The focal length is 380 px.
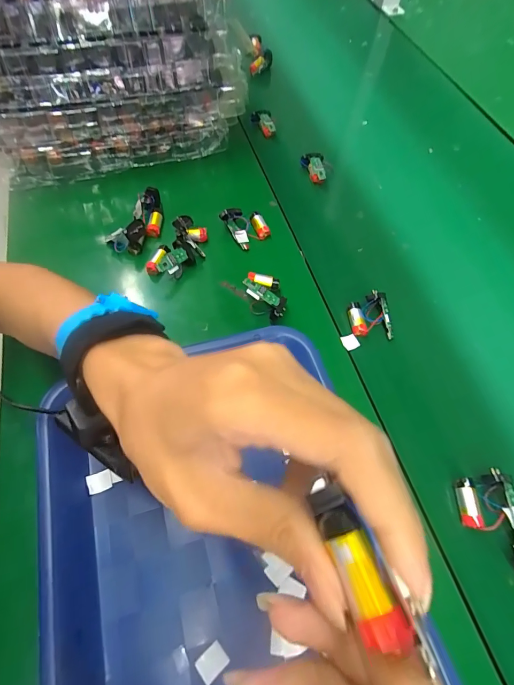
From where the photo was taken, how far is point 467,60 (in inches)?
25.54

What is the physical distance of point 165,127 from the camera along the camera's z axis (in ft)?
1.489

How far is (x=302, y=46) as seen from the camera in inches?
33.70

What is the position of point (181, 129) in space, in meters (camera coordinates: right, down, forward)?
(-0.101, -0.284, 0.466)

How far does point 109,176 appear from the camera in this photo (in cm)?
48.7

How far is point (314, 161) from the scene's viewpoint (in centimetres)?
51.9

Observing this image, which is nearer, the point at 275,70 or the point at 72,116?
the point at 72,116

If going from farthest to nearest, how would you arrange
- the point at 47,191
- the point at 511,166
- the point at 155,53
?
the point at 511,166, the point at 47,191, the point at 155,53

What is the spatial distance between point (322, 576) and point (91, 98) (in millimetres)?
485

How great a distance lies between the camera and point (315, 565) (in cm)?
12.8

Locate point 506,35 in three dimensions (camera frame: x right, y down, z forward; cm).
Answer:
(48.2, -59.8, 69.2)

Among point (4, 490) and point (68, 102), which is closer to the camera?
point (4, 490)

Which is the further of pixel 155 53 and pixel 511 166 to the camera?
pixel 511 166

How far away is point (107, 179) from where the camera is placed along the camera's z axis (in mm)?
490

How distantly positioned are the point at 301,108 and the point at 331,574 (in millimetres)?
1197

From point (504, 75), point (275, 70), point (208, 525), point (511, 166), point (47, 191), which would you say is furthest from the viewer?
point (275, 70)

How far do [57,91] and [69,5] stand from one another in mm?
80

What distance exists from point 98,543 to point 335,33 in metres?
1.069

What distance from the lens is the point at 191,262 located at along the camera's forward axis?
0.430m

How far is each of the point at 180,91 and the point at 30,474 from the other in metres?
0.435

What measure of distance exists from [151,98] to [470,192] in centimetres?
49.1

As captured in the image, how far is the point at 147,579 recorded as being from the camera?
1.003 ft

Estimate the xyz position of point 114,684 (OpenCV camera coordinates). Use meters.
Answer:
(-0.098, 0.230, 0.280)
